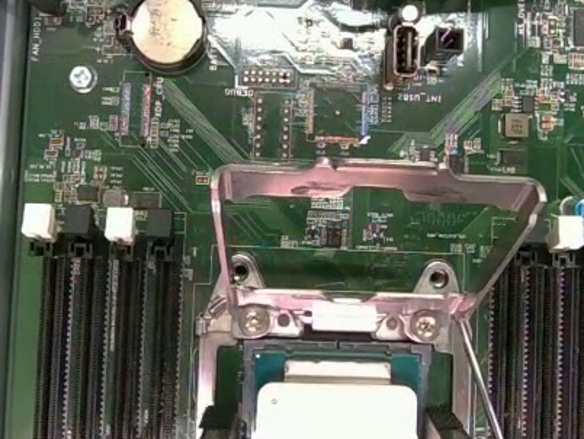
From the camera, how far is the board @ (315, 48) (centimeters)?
Approximately 16.3 cm.
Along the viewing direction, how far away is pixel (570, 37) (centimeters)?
About 16.4 cm from the camera.
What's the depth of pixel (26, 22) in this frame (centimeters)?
It's 16.0 cm away.
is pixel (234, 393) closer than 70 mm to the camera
No.
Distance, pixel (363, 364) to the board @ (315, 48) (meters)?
Estimated: 0.088 m.
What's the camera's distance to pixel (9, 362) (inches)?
Somewhere near 6.3 in.
